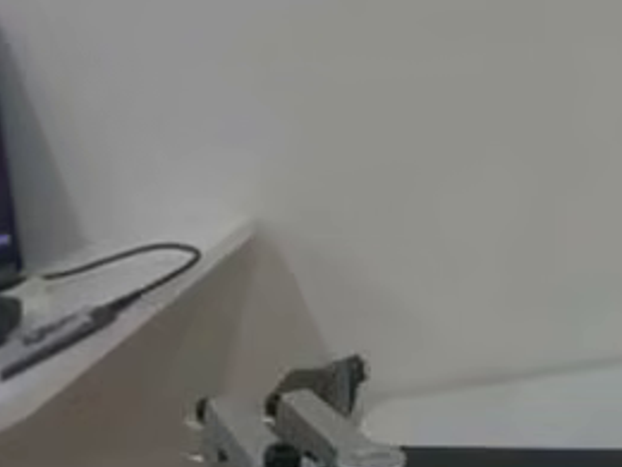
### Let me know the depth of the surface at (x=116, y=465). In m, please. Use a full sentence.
In this image, the depth of the surface at (x=116, y=465) is roughly 0.928 metres.

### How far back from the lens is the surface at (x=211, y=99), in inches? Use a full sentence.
The distance between the lens and the surface at (x=211, y=99) is 30.8 inches.

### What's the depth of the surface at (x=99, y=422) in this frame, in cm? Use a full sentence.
The depth of the surface at (x=99, y=422) is 92.0 centimetres.

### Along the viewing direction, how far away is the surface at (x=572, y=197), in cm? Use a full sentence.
The surface at (x=572, y=197) is at a depth of 67.8 centimetres.

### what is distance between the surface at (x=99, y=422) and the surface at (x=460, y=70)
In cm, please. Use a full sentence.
As the crow flies, the surface at (x=99, y=422) to the surface at (x=460, y=70) is 54.3 centimetres.

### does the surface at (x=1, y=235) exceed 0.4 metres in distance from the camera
Yes

